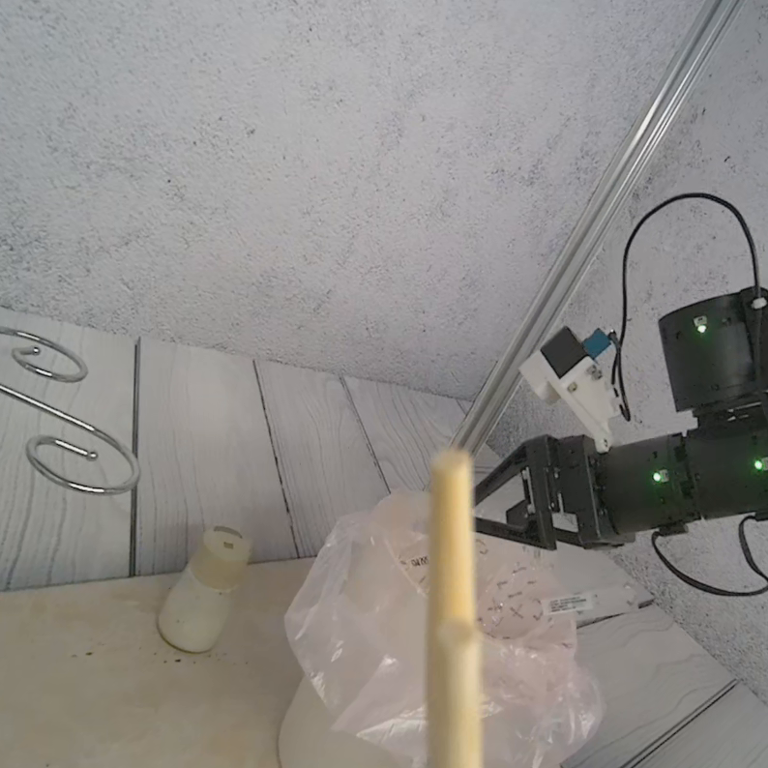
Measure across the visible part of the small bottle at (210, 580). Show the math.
True size ≈ 12.2 cm
Opposite edges: (177, 648), (235, 530)
Size in pixels = √((235 - 177)² + (648 - 530)²) = 131 px
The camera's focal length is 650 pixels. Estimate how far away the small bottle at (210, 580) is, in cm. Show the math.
Distance from the camera = focal length × true size / size in pixels = 650 × 12.2 / 131 = 60.5 cm
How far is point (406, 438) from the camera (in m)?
0.890
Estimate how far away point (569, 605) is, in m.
0.551
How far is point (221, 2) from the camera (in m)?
0.457
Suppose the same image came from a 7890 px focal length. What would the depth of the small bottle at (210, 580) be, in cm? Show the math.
Distance from the camera = focal length × true size / size in pixels = 7890 × 12.2 / 131 = 734.8 cm
